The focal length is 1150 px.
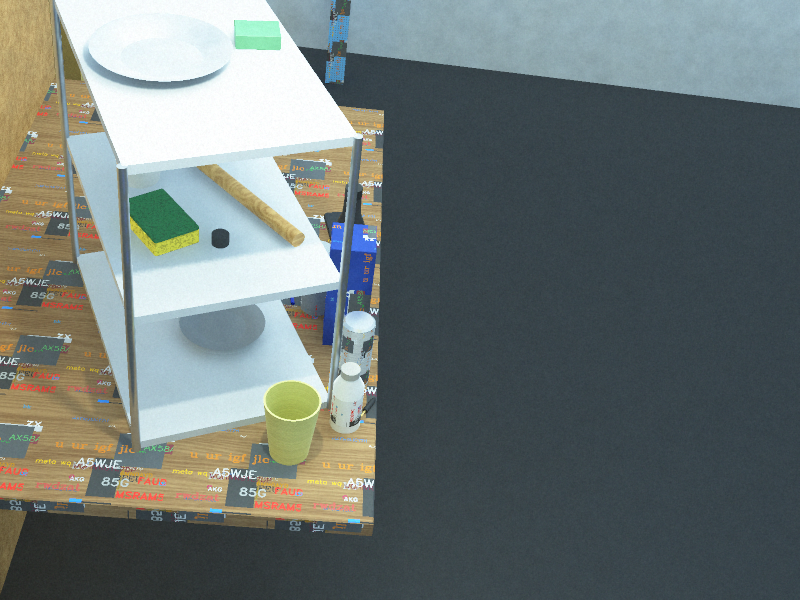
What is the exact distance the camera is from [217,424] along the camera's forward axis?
178.6cm

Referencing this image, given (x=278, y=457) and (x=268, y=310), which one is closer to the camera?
(x=278, y=457)

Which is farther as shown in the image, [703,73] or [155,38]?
[703,73]

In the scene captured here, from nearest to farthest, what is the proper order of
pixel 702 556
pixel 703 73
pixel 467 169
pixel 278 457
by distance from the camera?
pixel 278 457 → pixel 702 556 → pixel 467 169 → pixel 703 73

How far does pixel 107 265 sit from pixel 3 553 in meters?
0.808

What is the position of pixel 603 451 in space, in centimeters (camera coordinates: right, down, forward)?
(53.2, 39.6, 300.1)

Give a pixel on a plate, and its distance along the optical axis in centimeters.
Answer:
(160, 47), 165.1 centimeters

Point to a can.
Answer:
(358, 342)

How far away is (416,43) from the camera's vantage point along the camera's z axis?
4.480 metres

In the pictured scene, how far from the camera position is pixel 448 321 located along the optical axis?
3.334 m

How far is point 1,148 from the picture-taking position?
219.2cm

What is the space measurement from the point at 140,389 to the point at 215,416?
0.133 m

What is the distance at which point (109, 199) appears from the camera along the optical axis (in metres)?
1.783

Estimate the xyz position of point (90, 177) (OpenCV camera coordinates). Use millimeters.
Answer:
(-491, -195, 1823)

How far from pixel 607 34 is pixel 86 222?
109.86 inches

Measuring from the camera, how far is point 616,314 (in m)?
3.445

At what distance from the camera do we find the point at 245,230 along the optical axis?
5.779 ft

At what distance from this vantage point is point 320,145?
152.0 centimetres

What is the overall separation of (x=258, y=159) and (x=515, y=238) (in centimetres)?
187.2
